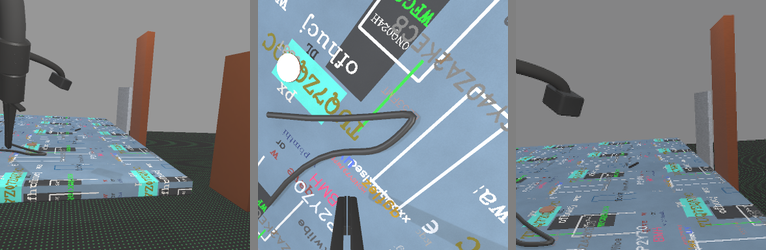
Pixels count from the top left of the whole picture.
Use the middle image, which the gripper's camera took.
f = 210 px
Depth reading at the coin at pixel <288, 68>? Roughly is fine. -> 18cm
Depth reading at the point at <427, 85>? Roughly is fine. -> 16cm
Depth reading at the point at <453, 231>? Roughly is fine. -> 17cm
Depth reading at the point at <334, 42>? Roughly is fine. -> 17cm
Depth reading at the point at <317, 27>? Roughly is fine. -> 17cm
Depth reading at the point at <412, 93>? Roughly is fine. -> 16cm
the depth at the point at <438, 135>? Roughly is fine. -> 16cm
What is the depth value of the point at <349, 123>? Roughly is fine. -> 17cm
